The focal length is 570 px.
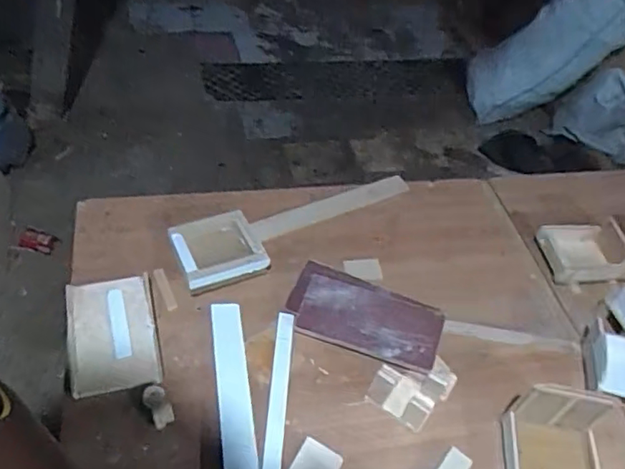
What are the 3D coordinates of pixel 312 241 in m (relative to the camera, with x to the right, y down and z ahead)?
(0.000, 0.013, 0.999)

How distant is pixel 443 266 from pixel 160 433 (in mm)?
538

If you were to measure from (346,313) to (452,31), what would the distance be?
2245mm

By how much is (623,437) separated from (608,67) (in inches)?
78.18

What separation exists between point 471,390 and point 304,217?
0.41 metres

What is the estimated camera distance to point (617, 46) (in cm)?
234.8

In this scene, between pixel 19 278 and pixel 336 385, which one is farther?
pixel 19 278

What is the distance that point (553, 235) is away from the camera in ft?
3.29

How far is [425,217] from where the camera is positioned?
104.0 centimetres

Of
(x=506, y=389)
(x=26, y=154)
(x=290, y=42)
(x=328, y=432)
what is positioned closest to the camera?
(x=328, y=432)

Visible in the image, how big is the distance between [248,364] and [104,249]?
31.0 cm

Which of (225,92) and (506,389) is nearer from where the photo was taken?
(506,389)

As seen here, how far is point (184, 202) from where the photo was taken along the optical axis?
3.212ft

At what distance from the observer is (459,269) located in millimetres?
989

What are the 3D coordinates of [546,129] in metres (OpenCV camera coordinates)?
(0.951, -0.427, 2.304)

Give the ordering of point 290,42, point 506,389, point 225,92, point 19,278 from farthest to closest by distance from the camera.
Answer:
point 290,42 → point 225,92 → point 19,278 → point 506,389

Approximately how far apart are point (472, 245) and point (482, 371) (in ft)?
0.80

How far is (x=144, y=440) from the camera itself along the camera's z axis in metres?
0.72

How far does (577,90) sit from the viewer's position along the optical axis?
2.30m

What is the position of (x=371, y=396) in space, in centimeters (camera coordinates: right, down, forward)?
(8.4, 22.9, 80.1)

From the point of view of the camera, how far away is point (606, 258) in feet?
3.21

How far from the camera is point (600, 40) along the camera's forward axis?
230.8cm

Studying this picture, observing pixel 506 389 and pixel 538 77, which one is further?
pixel 538 77
